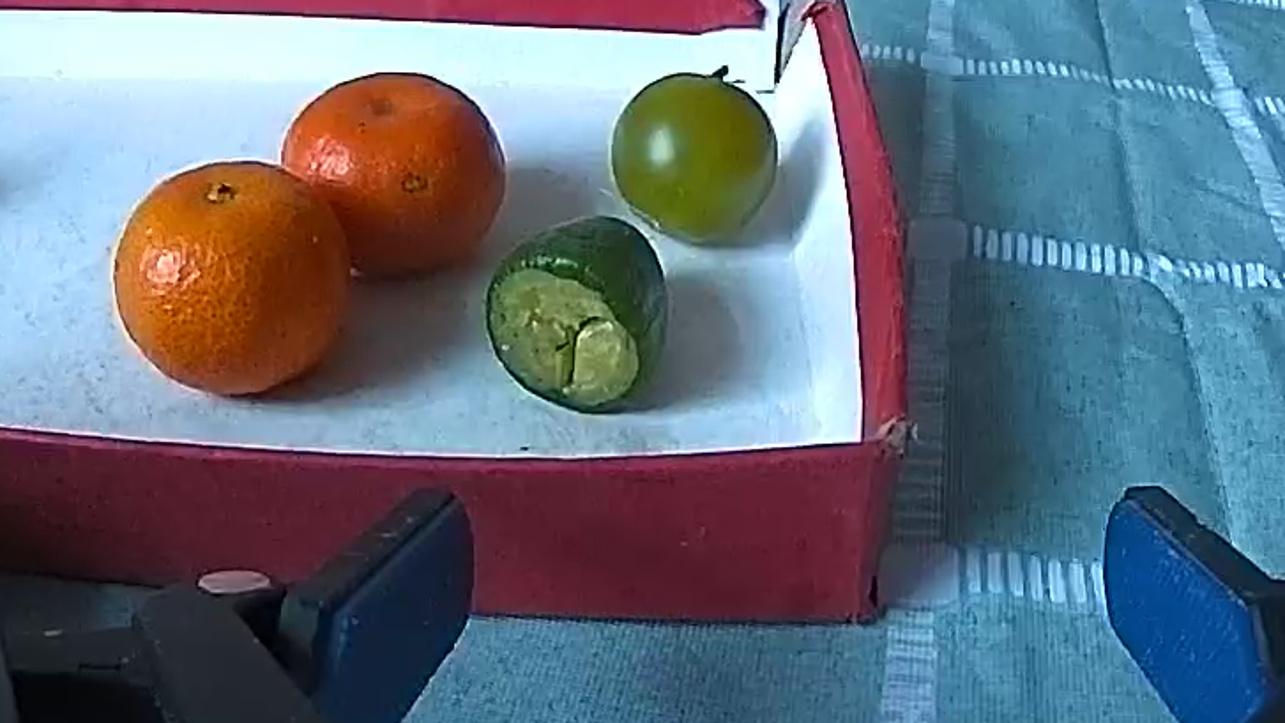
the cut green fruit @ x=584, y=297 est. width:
31 mm
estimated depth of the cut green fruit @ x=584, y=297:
220 mm
